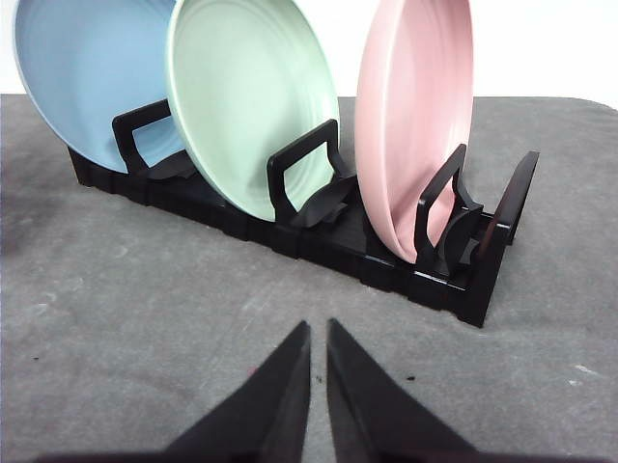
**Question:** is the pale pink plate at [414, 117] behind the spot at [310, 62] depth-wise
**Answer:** No.

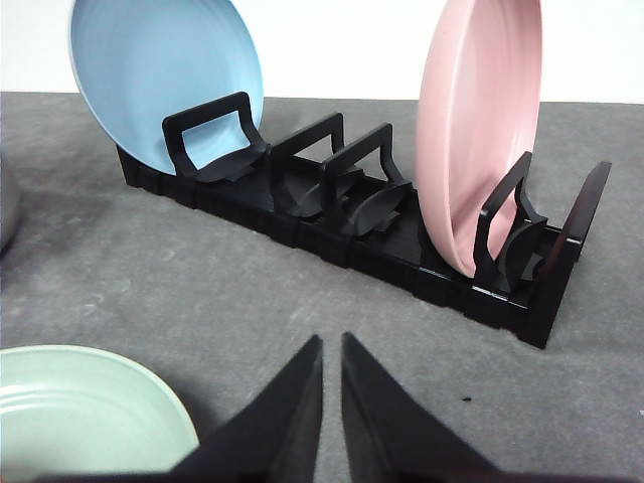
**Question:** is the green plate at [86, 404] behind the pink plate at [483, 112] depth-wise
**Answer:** No.

